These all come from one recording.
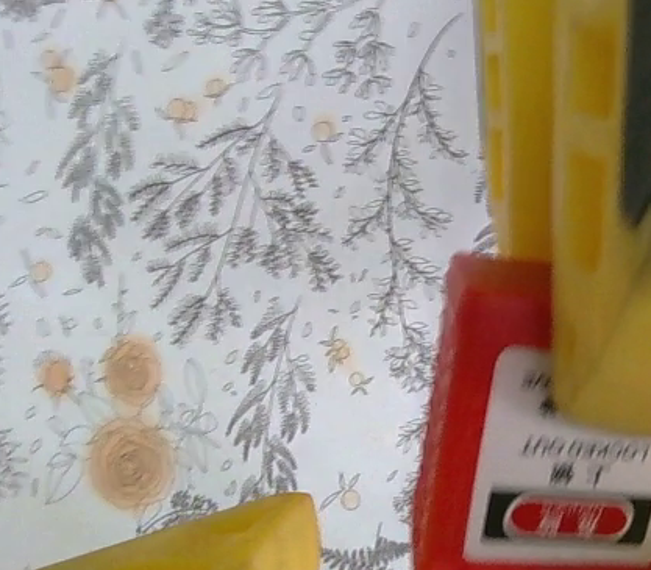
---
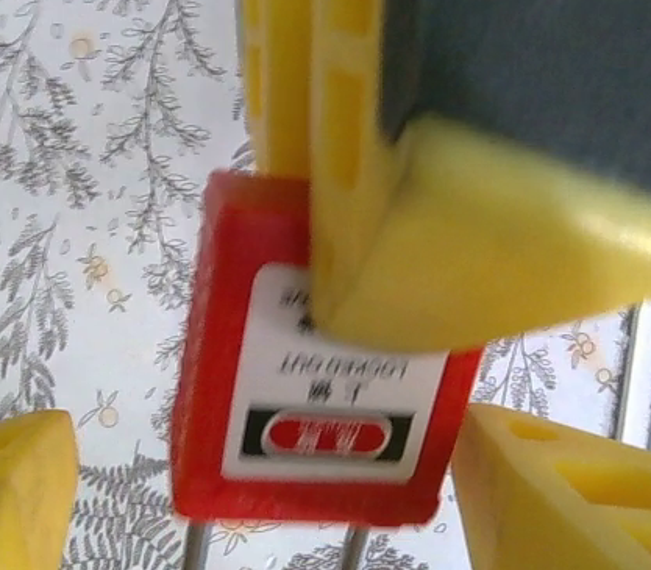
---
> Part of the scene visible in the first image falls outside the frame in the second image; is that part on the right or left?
left
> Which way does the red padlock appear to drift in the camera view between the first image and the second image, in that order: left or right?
left
